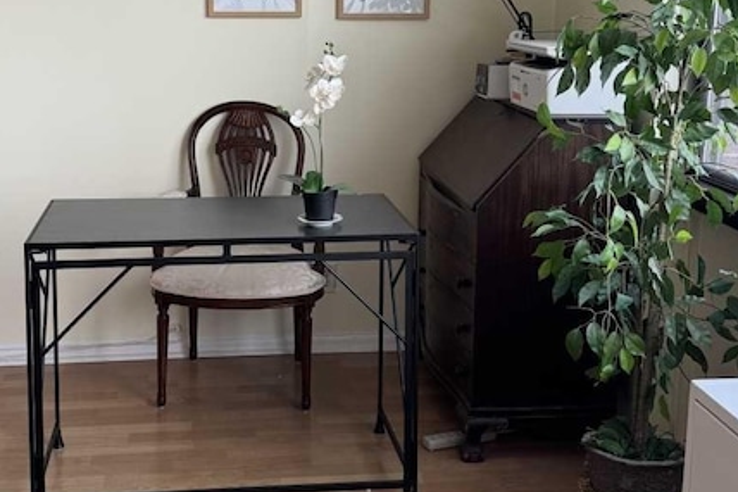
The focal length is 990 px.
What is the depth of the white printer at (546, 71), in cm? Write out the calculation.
Edge pixels: (508, 76), (620, 100)
Real span ~ 35.9 cm
Span in pixels = sqrt((620 - 508)**2 + (100 - 76)**2) = 115 px
Depth = focal length * real span / span in pixels = 990 * 35.9 / 115 = 309.1 cm
